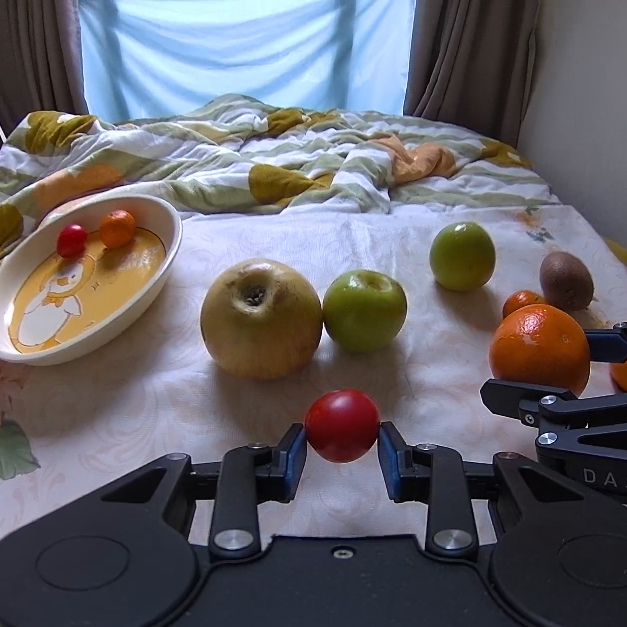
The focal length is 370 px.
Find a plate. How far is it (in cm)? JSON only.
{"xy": [51, 309], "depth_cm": 23.0}
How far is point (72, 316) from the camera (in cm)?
22.7
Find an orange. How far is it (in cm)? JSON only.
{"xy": [538, 344], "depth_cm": 15.7}
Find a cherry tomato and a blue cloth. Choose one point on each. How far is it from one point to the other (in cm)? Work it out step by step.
Cherry tomato: at (341, 423), depth ≈ 13.6 cm
Blue cloth: at (153, 57), depth ≈ 93.0 cm
Offset in the image plane ≈ 132.3 cm
Depth offset = 93.0 - 13.6 = 79.4 cm
Total distance = √(offset in the image plane² + depth offset²) = √(132.3² + 79.4²) = 154.3 cm
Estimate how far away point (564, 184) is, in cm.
91.3
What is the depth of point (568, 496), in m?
0.073
